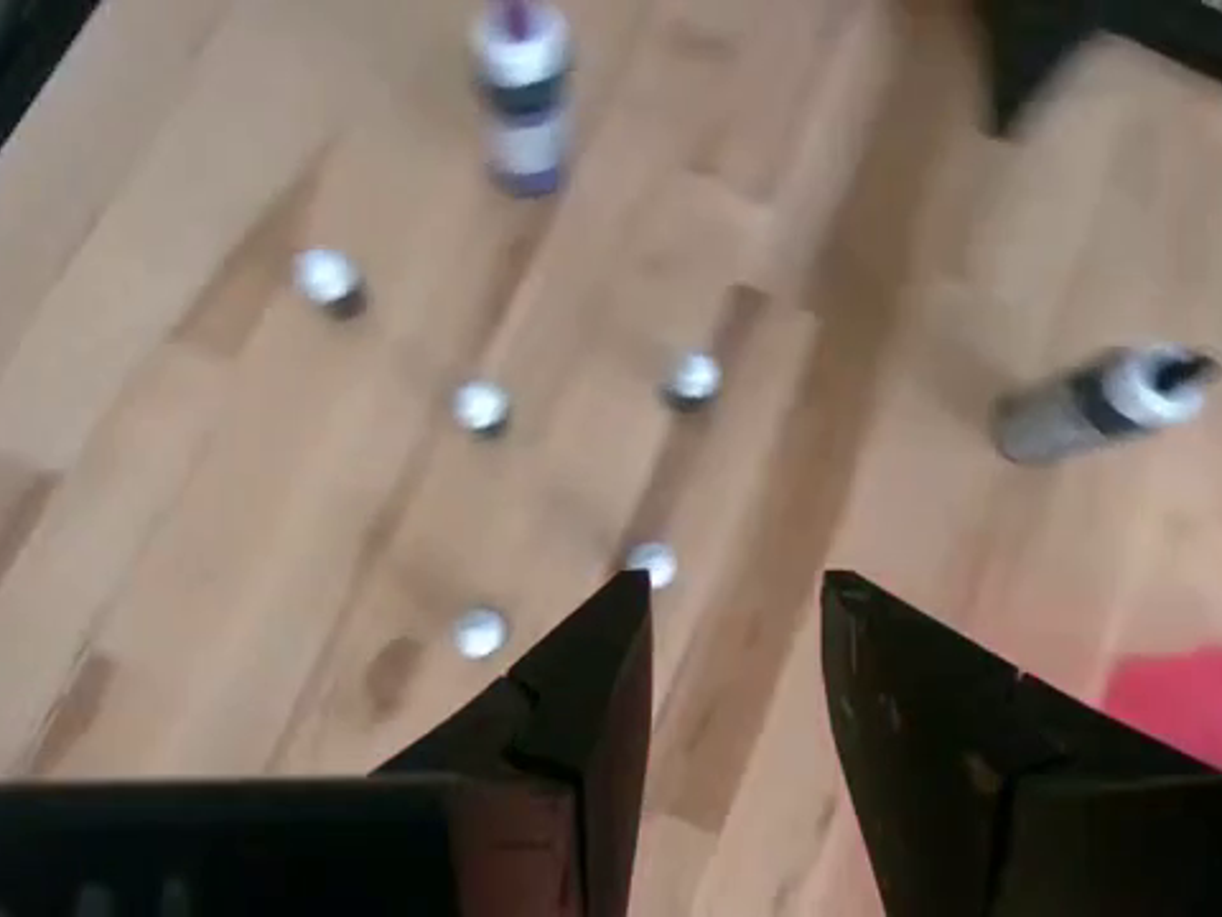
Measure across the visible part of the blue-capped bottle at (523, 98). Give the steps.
True size ≈ 3.1 cm
Opposite edges: (484, 98), (566, 98)
Size in pixels = 566 − 484 = 82 px
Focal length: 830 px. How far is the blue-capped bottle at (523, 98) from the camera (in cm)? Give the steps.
Depth = focal length × true size / size in pixels = 830 × 3.1 / 82 = 31.4 cm
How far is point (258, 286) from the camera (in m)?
0.359
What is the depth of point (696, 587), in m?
0.361
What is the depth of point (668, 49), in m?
0.401
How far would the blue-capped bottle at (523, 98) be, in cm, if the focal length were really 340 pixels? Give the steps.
Depth = focal length × true size / size in pixels = 340 × 3.1 / 82 = 12.9 cm
